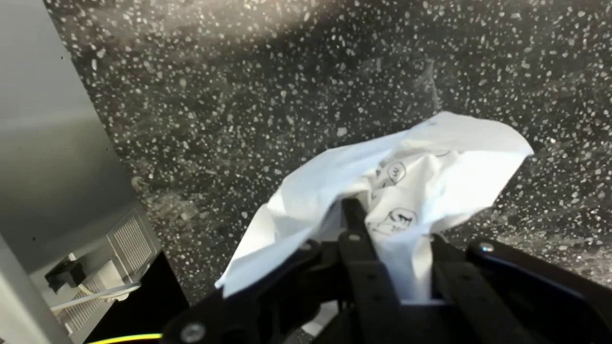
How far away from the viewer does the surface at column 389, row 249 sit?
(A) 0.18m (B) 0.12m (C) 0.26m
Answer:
B
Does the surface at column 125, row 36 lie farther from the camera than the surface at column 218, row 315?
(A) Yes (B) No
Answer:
A
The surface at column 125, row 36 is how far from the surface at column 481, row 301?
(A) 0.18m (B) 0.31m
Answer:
A
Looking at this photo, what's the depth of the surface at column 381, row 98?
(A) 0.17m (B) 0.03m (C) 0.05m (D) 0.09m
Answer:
A
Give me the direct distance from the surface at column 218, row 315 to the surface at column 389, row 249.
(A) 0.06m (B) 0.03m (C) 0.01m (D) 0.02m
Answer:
A
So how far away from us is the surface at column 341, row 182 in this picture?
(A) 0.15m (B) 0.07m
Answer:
A
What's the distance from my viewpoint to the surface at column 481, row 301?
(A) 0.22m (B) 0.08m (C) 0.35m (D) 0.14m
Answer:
B
